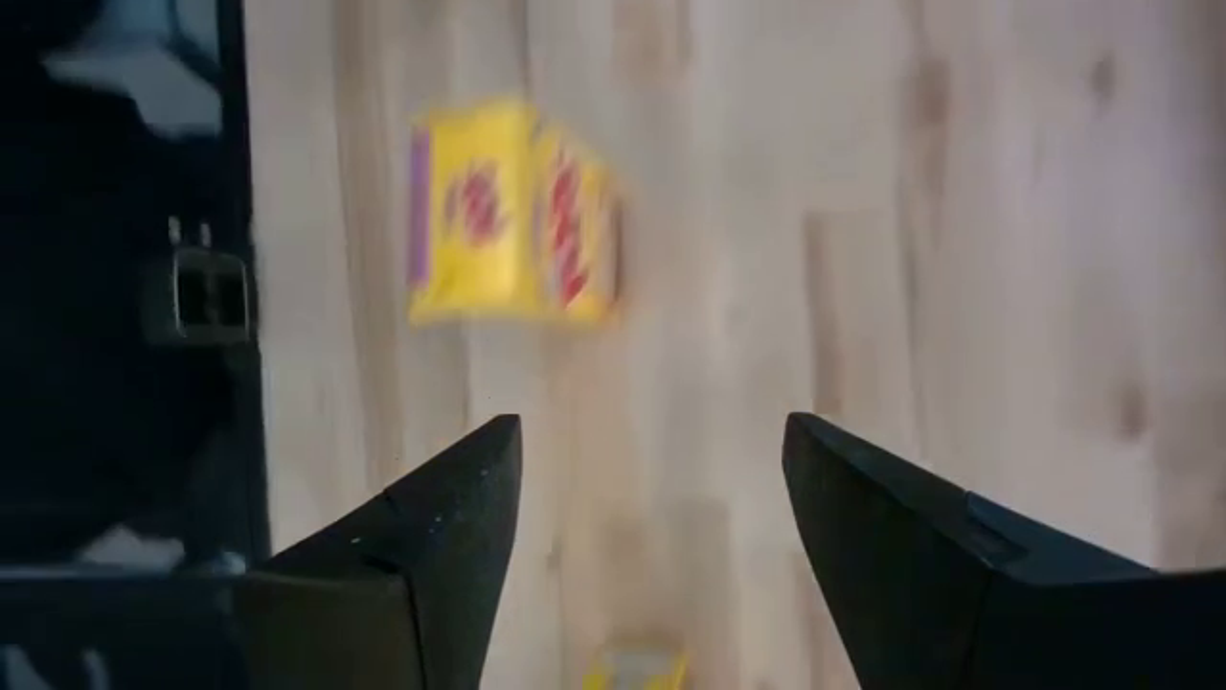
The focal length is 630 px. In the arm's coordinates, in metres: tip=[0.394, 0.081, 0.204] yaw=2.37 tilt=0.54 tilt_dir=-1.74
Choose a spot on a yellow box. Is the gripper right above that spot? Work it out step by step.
Yellow box: at (512, 200)
Where the gripper would land: (769, 410)
Offset right in the image ≈ -0.069 m
Offset up in the image ≈ 0.071 m
Image right, in the arm's axes = (cos(yaw), sin(yaw)) = (cos(2.37), sin(2.37)) = (-0.717, 0.697)
Image up, in the arm's axes = (-sin(yaw), cos(yaw)) = (-0.697, -0.717)
Move = offset right * image right + offset up * image up = -0.069 * (-0.717, 0.697) + 0.071 * (-0.697, -0.717) = (0.000, -0.099) m
Target = tip + move = (0.394, 0.081) + (0.000, -0.099) = (0.394, -0.018) m
Distance to move = sqrt(0.000^2 + (-0.099)^2) = 0.099 m
Lined up (within 0.02 m)? 0.099 >= 0.02, so no
